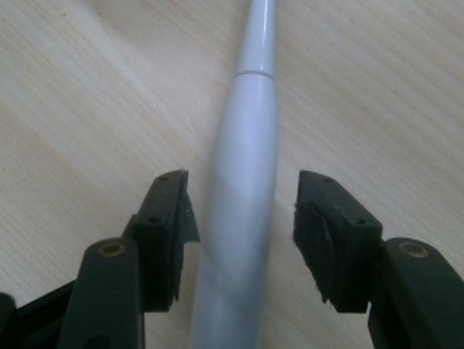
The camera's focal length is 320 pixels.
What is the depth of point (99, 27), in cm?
14.6
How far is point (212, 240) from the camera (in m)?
0.122
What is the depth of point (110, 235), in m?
0.136
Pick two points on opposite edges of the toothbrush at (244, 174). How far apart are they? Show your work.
Physical size ≈ 2.5 cm
Endpoints: (213, 171), (274, 177)
Size in pixels = sqrt((274 - 213)^2 + (177 - 171)^2) = 61 px
